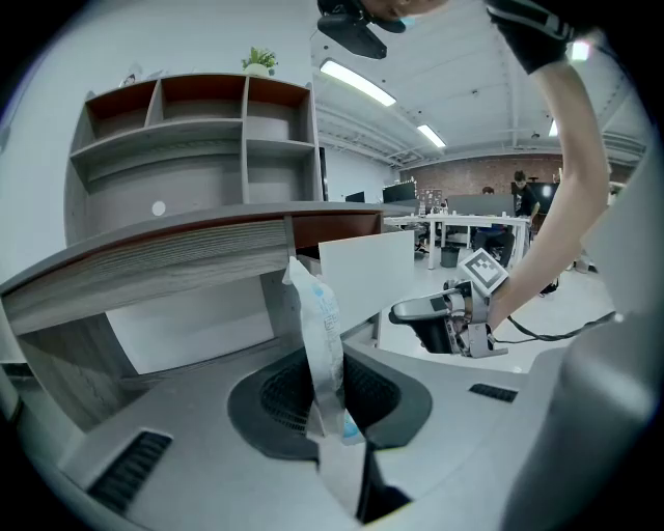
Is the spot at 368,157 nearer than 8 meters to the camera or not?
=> Yes.
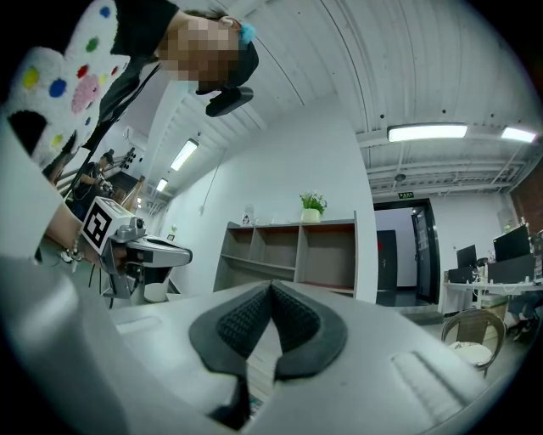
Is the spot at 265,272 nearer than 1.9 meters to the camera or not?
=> Yes.
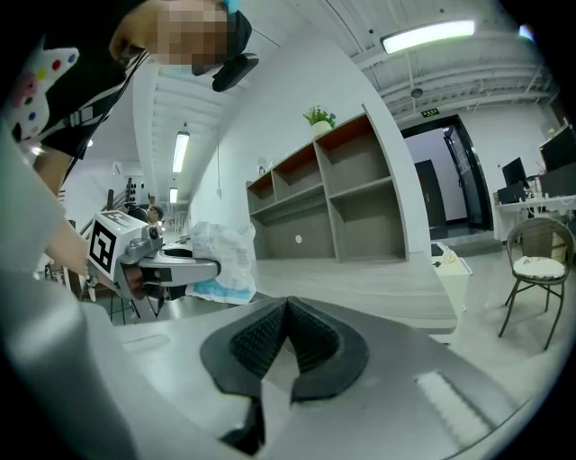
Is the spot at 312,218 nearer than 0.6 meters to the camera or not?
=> No.
